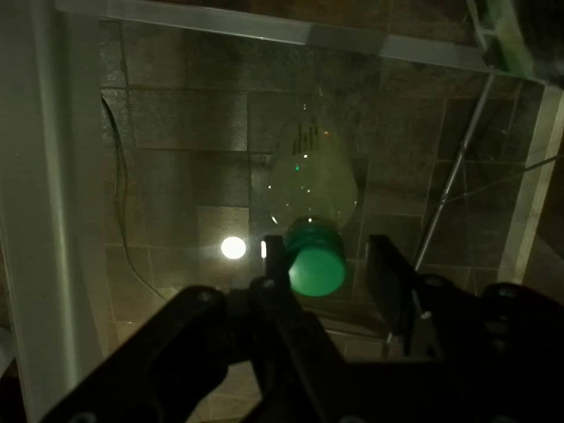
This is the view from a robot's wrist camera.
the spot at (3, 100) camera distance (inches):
13
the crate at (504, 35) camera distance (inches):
9
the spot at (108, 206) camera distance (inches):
15
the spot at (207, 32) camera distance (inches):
12
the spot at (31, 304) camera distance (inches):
16
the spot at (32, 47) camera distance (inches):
12
